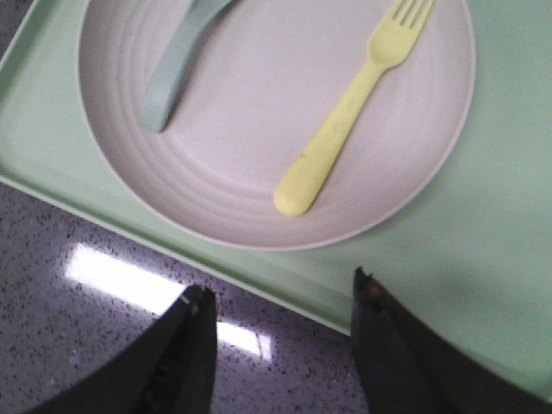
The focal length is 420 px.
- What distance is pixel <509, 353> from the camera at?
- around 0.244 m
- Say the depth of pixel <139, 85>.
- around 0.260 m
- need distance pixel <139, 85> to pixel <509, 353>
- around 0.267 m
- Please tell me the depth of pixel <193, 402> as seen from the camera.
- around 0.096 m
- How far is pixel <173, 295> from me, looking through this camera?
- around 0.255 m
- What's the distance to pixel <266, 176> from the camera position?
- around 0.259 m
